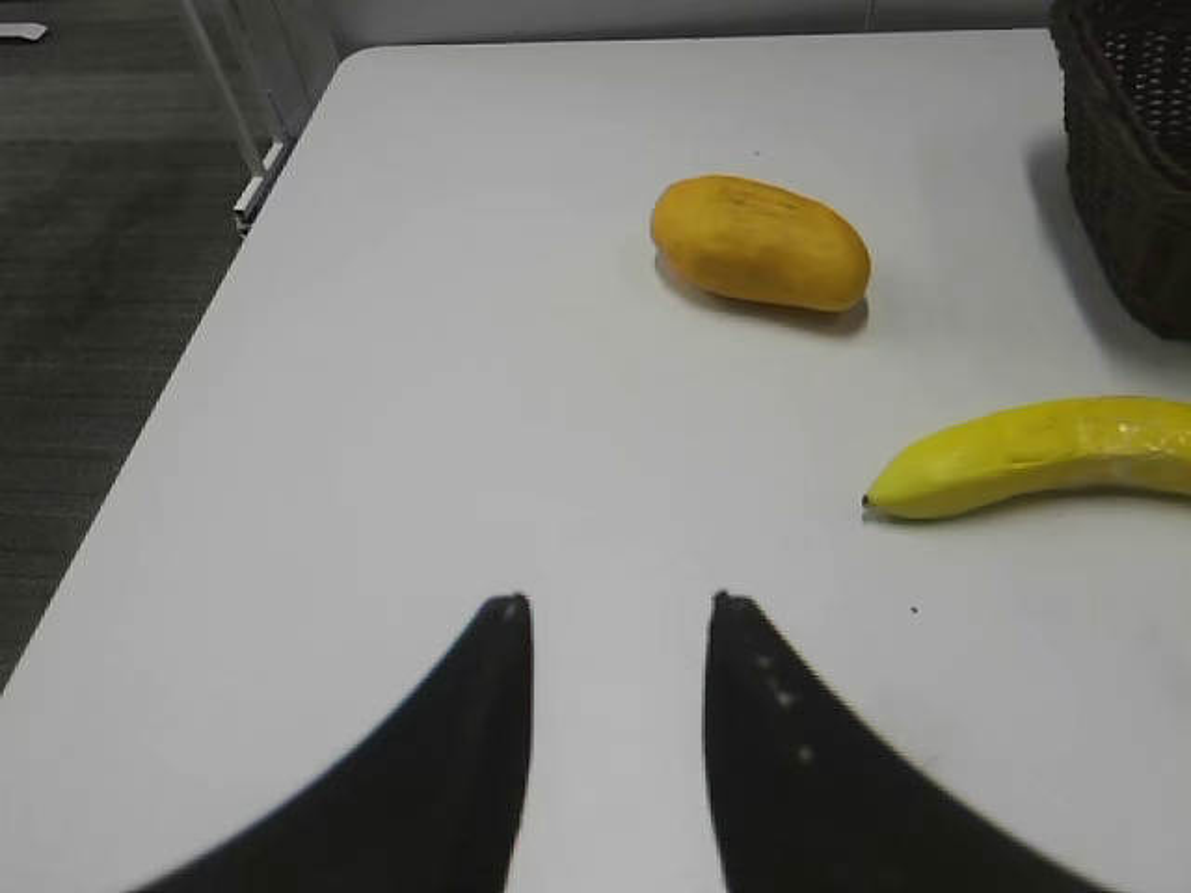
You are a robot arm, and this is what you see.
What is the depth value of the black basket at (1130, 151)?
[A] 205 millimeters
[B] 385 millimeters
[B] 385 millimeters

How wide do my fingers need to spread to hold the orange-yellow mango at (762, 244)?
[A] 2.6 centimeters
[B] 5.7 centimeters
[B] 5.7 centimeters

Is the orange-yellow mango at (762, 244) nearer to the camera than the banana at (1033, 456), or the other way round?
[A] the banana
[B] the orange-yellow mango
[A] the banana

